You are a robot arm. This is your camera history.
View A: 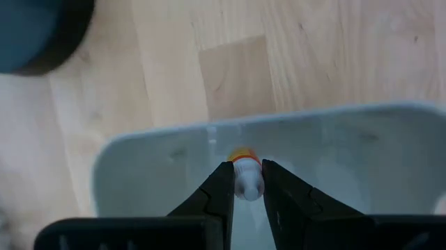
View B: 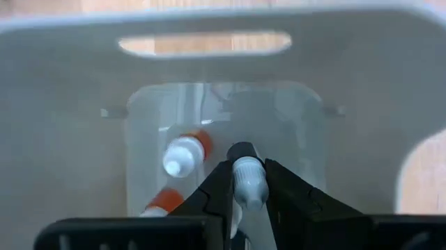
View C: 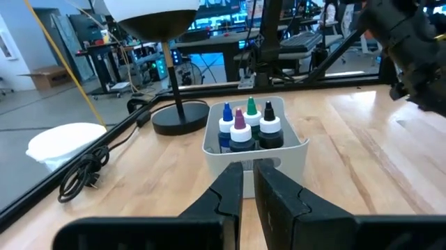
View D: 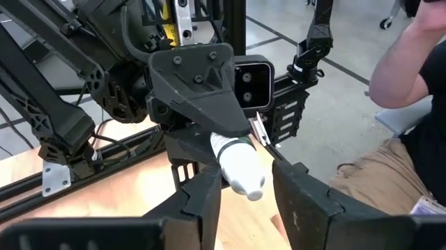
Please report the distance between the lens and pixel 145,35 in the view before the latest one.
The distance from the camera to pixel 145,35 in the view before the latest one is 46.5 centimeters.

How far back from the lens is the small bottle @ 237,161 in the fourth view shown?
The camera depth at the small bottle @ 237,161 in the fourth view shown is 9.0 centimeters.

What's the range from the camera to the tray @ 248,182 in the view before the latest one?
The distance from the camera to the tray @ 248,182 in the view before the latest one comes out to 30.3 centimeters.

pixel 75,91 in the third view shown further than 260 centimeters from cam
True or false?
true

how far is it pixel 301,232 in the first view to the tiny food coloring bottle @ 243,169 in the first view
The 3D distance between pixel 301,232 in the first view and the tiny food coloring bottle @ 243,169 in the first view comes to 3.9 centimeters.

